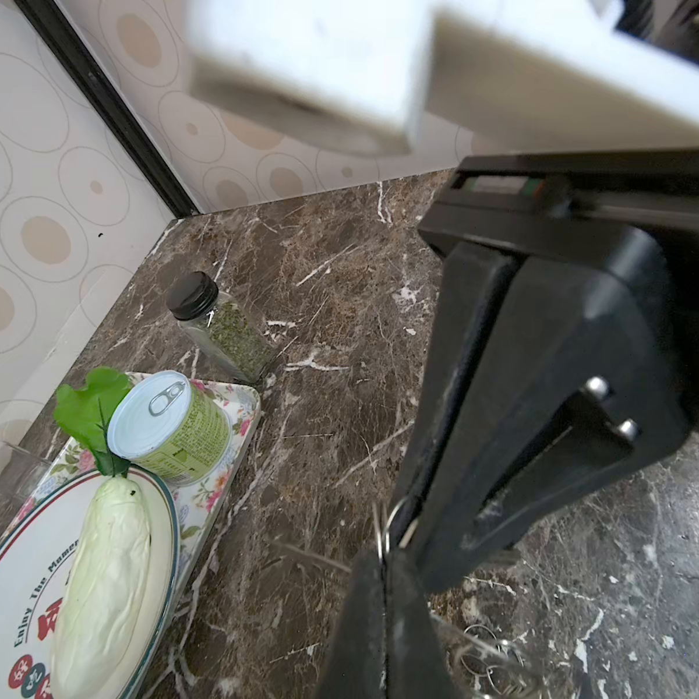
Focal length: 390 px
Aiming the end effector at the pale green vegetable at pixel x=101, y=605 requires, in the camera image, a move down.
The herb jar at pixel x=221, y=324 is positioned to the gripper's left.
In the photo, the floral tray at pixel x=197, y=496 is found to the left of the gripper.
